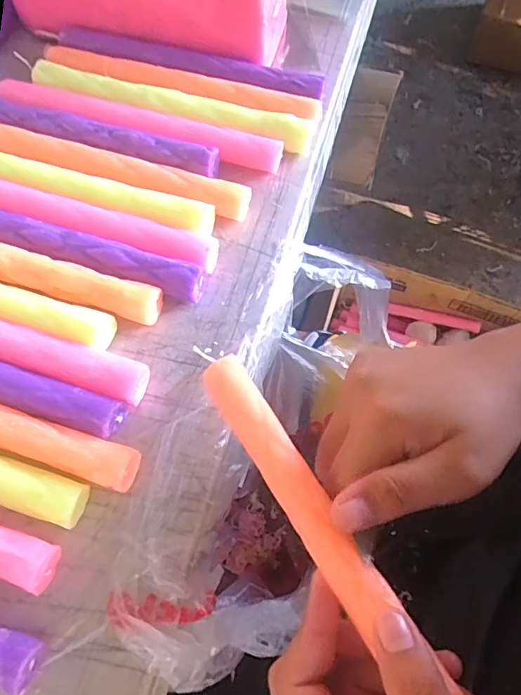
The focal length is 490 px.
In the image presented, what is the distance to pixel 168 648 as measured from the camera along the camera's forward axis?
0.736 feet

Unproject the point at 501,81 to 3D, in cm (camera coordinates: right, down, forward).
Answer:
(70.1, -77.3, 143.8)

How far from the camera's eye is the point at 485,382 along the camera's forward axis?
0.223 metres

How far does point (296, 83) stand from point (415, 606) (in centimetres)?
35.9

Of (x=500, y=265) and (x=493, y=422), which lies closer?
(x=493, y=422)

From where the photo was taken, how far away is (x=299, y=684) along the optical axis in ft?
0.598

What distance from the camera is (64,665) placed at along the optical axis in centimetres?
22.1

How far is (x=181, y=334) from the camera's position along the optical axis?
11.32 inches

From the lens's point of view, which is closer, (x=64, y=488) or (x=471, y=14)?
(x=64, y=488)

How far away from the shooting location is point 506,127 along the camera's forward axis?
1.362 metres

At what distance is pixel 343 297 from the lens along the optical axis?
1.013 metres

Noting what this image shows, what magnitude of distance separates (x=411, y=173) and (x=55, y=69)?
1132 millimetres

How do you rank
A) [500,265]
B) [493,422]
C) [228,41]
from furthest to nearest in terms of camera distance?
[500,265]
[228,41]
[493,422]

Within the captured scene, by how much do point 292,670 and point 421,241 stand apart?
1.154 meters

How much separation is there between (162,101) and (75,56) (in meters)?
0.074

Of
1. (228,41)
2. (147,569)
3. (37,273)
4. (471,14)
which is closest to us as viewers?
(147,569)

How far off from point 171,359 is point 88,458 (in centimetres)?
7.2

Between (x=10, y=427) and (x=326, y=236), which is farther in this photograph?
(x=326, y=236)

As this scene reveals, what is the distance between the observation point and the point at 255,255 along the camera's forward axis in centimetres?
31.1

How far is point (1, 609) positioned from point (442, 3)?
6.245ft

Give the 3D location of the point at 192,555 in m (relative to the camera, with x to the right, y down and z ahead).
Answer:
(-0.034, 0.104, 0.246)

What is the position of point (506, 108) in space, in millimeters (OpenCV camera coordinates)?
(691, -672, 1390)

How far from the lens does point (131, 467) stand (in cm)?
24.1
